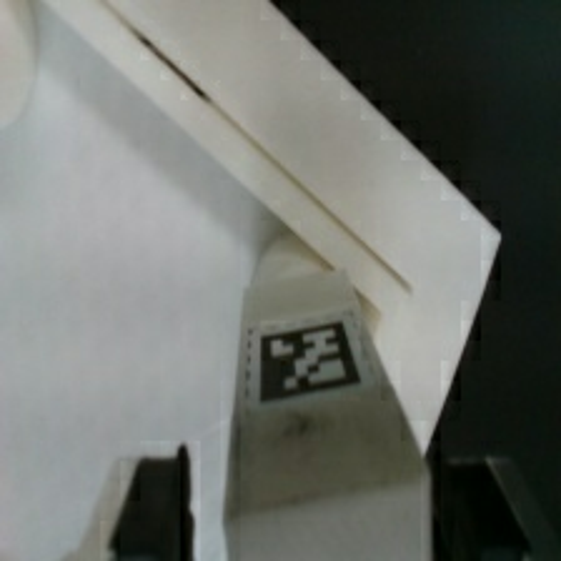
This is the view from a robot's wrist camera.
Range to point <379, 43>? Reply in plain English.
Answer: Roughly 13.8cm from the viewpoint.
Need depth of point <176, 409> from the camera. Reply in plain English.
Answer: Roughly 15.3cm.
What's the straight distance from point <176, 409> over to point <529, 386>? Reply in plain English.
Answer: Just about 14.1cm.
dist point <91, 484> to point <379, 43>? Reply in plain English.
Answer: Around 14.3cm.
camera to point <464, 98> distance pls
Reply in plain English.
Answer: Somewhere near 14.2cm.
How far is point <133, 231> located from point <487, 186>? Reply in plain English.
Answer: About 13.0cm.
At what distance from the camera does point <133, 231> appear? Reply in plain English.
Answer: Approximately 14.2cm.
